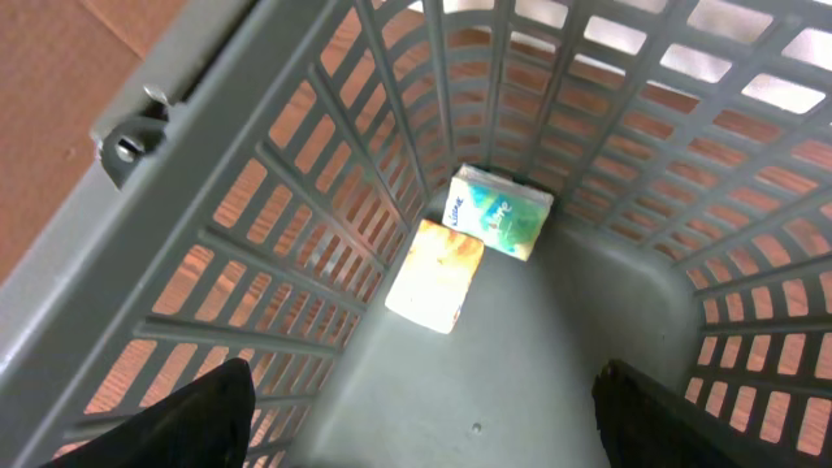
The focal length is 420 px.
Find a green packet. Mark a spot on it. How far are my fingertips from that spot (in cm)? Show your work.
Where the fingertips would meet: pixel (414, 384), depth ≈ 9.5 cm
Green packet: pixel (495, 208), depth ≈ 30.8 cm
Ahead = object depth − fingertip depth = 30.8 − 9.5 = 21.3 cm
Right of the fingertips ≈ 5.7 cm
Down from the fingertips ≈ -5.3 cm
Straight-line distance = √(ahead² + right² + down²) = √(21.3² + 5.7² + (-5.3)²) = 22.7 cm
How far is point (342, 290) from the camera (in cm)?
27.6
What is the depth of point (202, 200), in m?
0.14
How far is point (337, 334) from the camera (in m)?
0.30
